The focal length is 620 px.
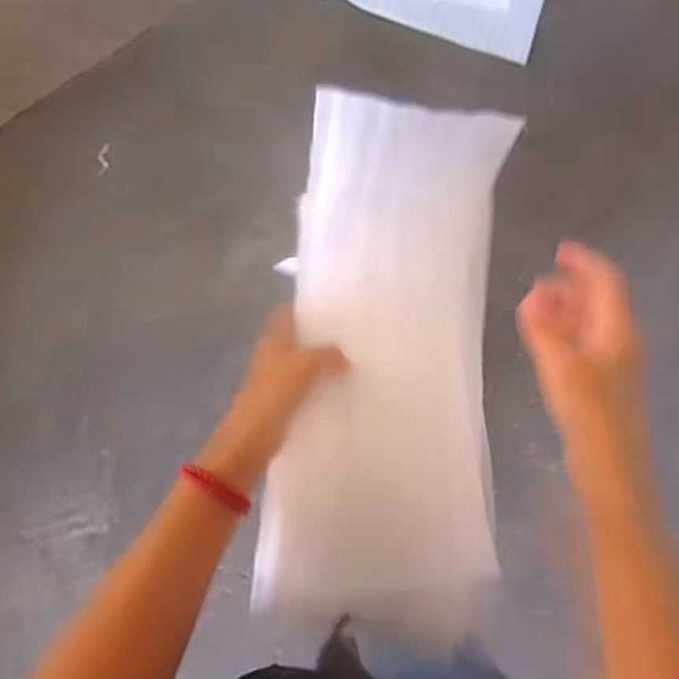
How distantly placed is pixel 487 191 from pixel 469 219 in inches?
0.90

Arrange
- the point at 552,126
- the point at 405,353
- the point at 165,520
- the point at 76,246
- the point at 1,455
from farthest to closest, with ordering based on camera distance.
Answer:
1. the point at 552,126
2. the point at 76,246
3. the point at 1,455
4. the point at 405,353
5. the point at 165,520

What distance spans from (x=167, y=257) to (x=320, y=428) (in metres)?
1.230

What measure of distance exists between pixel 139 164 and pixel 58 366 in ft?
1.855

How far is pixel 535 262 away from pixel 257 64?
38.47 inches

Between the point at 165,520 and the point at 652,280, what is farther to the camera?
the point at 652,280

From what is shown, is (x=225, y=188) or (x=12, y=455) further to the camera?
(x=225, y=188)

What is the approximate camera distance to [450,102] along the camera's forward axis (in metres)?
1.768

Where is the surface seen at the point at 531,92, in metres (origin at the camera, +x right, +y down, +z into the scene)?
(0.546, -0.703, 1.763)

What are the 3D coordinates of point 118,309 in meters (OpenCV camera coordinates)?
(-0.542, -0.072, 1.519)

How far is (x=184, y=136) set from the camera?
64.29 inches

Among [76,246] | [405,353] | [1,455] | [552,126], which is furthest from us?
[552,126]

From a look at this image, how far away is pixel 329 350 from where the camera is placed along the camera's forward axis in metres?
0.430

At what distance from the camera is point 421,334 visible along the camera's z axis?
45.3 centimetres

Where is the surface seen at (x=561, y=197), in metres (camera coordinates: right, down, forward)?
(0.634, -0.407, 1.773)

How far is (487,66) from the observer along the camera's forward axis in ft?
5.863

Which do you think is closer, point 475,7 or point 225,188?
point 225,188

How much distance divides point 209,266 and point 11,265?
49.0cm

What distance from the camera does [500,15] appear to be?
5.838ft

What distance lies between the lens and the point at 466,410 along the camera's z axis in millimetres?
449

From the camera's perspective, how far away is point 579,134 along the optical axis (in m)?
1.724

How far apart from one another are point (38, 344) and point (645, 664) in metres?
1.452

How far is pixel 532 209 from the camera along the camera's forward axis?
1.819m
